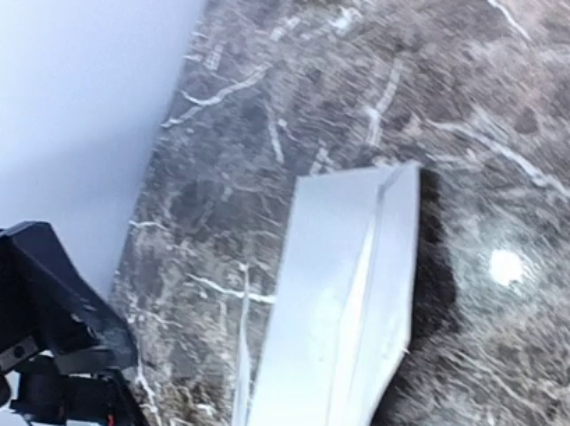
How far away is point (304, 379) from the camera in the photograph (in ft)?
1.058

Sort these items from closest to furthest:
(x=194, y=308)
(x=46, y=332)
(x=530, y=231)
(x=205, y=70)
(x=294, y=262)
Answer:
(x=46, y=332), (x=530, y=231), (x=294, y=262), (x=194, y=308), (x=205, y=70)

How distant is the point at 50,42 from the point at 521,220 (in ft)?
2.303

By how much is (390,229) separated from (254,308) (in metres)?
0.152

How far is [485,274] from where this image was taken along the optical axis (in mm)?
240

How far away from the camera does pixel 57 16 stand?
655 mm

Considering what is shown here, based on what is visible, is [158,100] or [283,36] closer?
[283,36]

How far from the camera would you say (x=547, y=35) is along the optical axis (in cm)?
24.1

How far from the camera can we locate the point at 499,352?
8.63 inches

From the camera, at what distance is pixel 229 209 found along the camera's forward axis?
48.1 centimetres

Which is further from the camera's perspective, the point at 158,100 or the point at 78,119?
the point at 158,100

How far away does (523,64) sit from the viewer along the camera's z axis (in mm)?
251

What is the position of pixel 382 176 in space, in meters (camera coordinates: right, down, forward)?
(0.067, -0.025, 0.323)

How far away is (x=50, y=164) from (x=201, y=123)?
27.4 centimetres

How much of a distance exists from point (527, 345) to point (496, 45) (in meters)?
0.178

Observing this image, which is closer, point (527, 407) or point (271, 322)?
point (527, 407)

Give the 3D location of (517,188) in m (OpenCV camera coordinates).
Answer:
(0.125, -0.015, 0.237)

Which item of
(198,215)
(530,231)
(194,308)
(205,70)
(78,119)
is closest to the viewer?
(530,231)

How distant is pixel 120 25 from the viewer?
712 mm

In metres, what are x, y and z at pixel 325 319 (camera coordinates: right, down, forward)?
(0.029, 0.073, 0.325)

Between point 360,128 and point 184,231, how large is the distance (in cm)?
27.8

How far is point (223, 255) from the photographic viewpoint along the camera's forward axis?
0.465 metres

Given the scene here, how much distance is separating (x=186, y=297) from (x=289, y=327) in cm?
18.7
